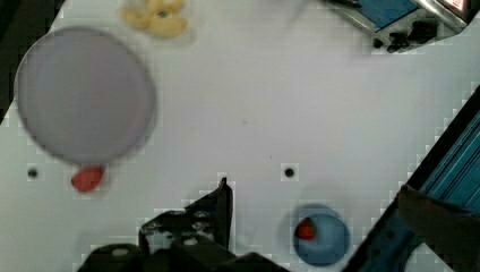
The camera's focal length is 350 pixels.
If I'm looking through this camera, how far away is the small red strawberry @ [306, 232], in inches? 20.0 in
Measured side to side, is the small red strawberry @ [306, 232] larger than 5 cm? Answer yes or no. no
